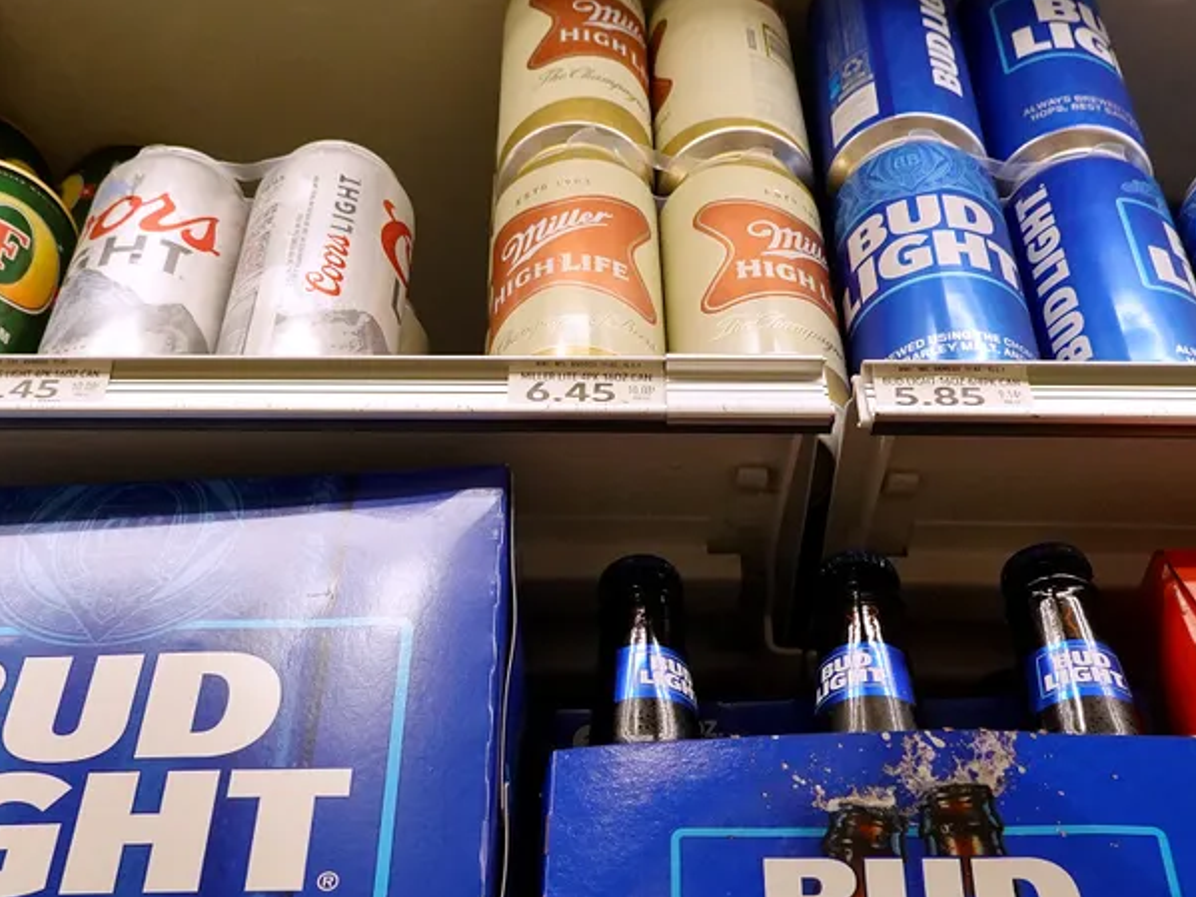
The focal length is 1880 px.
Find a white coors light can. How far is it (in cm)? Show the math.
Pixel: (152, 260)
Opposite edges: (94, 356), (212, 160)
Size in the image = √((212 − 94)² + (356 − 160)²) = 229 px
True size ≈ 9.3 cm
Depth = focal length × true size / size in the image = 1880 × 9.3 / 229 = 76.3 cm
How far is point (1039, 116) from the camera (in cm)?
79.7
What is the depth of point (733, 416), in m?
0.64
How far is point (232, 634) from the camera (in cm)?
62.0
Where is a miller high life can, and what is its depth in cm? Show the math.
Pixel: (745, 266)
Opposite edges: (705, 164), (835, 376)
Size in the image = √((835 − 705)² + (376 − 164)²) = 249 px
True size ≈ 9.5 cm
Depth = focal length × true size / size in the image = 1880 × 9.5 / 249 = 71.7 cm
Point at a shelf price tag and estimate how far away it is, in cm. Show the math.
Pixel: (588, 386)
Opposite edges: (510, 386), (665, 388)
Size in the image = √((665 − 510)² + (388 − 386)²) = 155 px
True size ≈ 5.4 cm
Depth = focal length × true size / size in the image = 1880 × 5.4 / 155 = 65.5 cm
